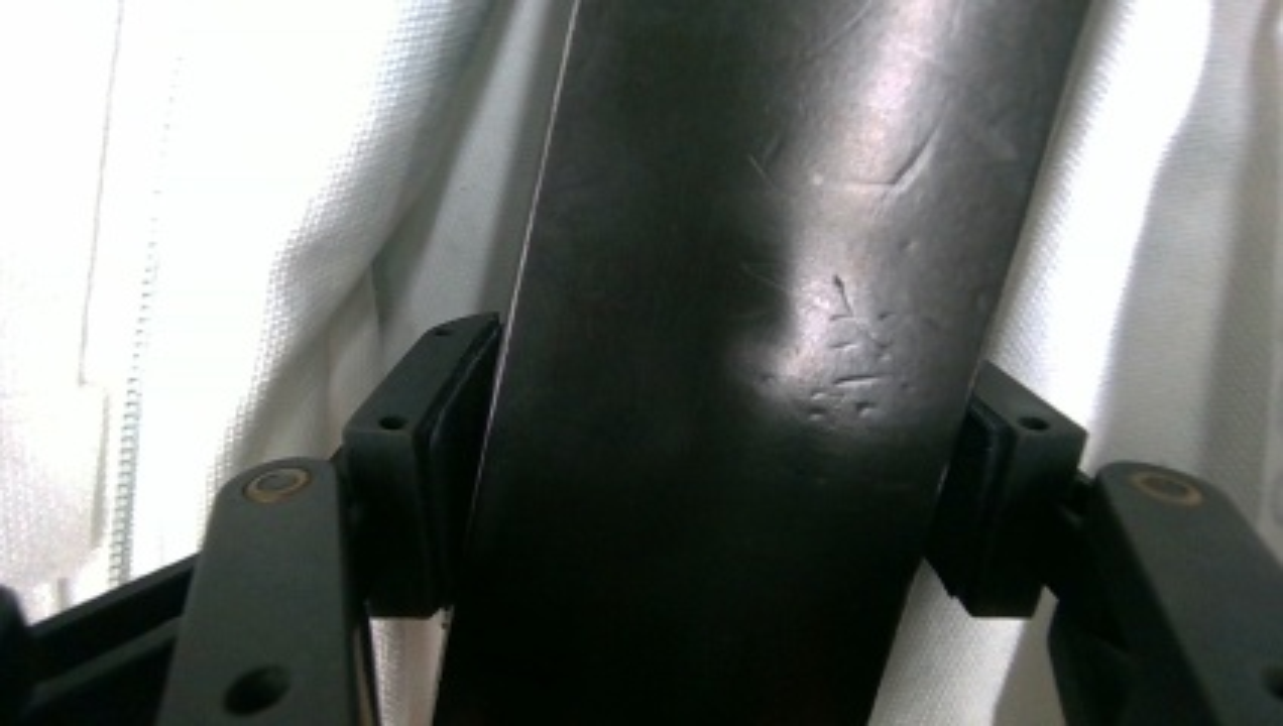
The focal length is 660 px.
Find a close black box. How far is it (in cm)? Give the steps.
Location: (727, 379)
Edge pixels: (516, 308), (964, 399)
Size in pixels = √((964 − 516)² + (399 − 308)²) = 457 px
Real size ≈ 4.6 cm
Depth = focal length × real size ÷ size in pixels = 660 × 4.6 ÷ 457 = 6.6 cm
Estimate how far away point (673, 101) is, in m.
0.061
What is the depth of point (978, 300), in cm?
6.4
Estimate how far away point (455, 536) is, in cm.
7.5
